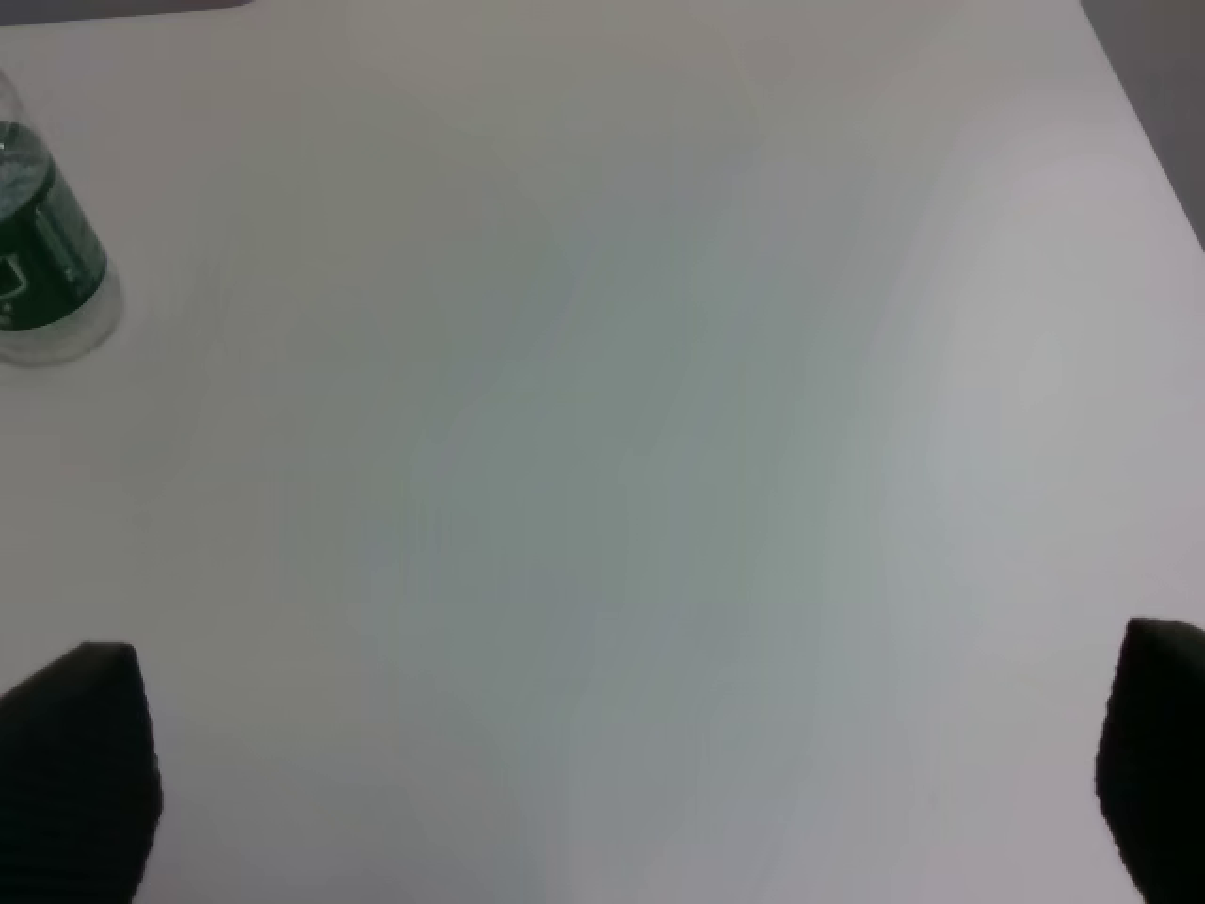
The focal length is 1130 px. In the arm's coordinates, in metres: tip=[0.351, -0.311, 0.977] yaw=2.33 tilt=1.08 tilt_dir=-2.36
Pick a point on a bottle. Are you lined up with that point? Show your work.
Bottle: at (61, 290)
Where the gripper would land if it went straight down: below the picture
Offset right in the picture ≈ -0.181 m
Offset up in the picture ≈ 0.222 m
Picture right, in the arm's axes = (cos(yaw), sin(yaw)) = (cos(2.33), sin(2.33)) = (-0.688, 0.725)
Picture up, in the arm's axes = (-sin(yaw), cos(yaw)) = (-0.725, -0.688)
Move = offset right × picture right + offset up × picture up = -0.181 × (-0.688, 0.725) + 0.222 × (-0.725, -0.688) = (-0.036, -0.284) m
Target = tip + move = (0.351, -0.311) + (-0.036, -0.284) = (0.315, -0.595) m
Distance to move = √((-0.036)² + (-0.284)²) = 0.286 m
Lined up (within 0.02 m)? 0.286 ≥ 0.02, so no
